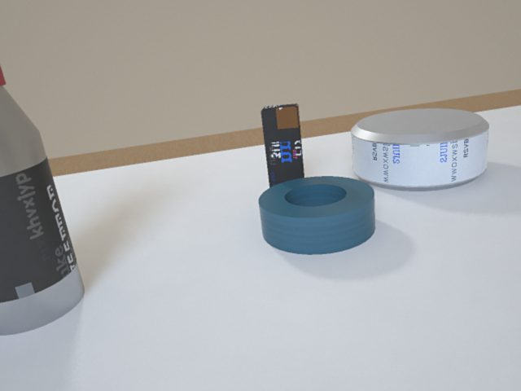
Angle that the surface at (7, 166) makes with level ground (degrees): 90°
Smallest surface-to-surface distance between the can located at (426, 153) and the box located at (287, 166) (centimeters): 4.0 centimeters
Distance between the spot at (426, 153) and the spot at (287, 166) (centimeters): 8.0 centimeters
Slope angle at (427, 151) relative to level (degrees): 90°
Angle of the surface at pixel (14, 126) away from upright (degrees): 23°
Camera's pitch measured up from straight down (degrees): 70°
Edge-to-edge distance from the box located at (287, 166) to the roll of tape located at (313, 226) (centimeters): 0.6 centimeters
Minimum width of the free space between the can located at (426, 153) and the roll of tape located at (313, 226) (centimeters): 3.4 centimeters
